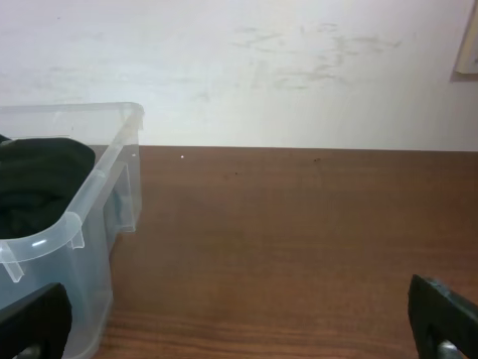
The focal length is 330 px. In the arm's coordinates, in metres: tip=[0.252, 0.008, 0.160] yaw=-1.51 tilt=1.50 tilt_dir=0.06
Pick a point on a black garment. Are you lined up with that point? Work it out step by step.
Black garment: pixel (38, 167)
Going straight down, the gripper lands: below the picture
Offset right in the picture ≈ -0.173 m
Offset up in the picture ≈ 0.201 m
Picture right, in the arm's axes = (cos(yaw), sin(yaw)) = (cos(-1.51), sin(-1.51)) = (0.061, -0.998)
Picture up, in the arm's axes = (-sin(yaw), cos(yaw)) = (0.998, 0.061)
Move = offset right × picture right + offset up × picture up = -0.173 × (0.061, -0.998) + 0.201 × (0.998, 0.061) = (0.190, 0.185) m
Goal = tip + move = (0.252, 0.008) + (0.190, 0.185) = (0.442, 0.193) m
Length of the move = √(0.190² + 0.185²) = 0.265 m
Lined up (within 0.02 m)? 0.265 ≥ 0.02, so no
